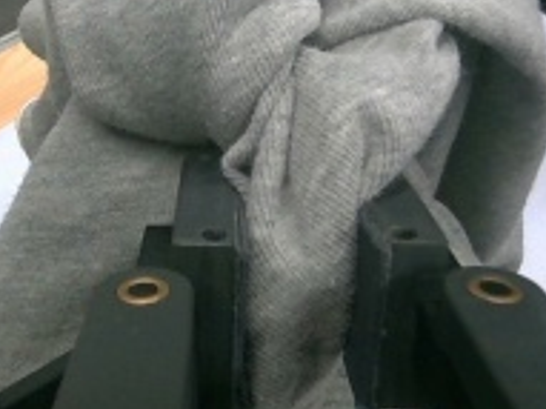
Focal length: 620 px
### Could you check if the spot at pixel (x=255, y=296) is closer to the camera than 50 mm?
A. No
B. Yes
A. No

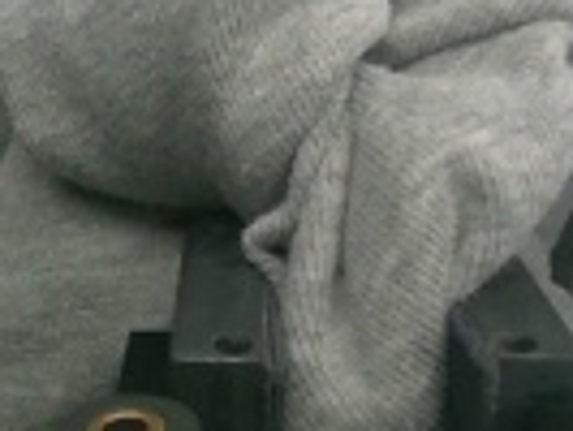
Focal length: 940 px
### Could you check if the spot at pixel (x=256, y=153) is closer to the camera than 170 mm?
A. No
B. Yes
B. Yes

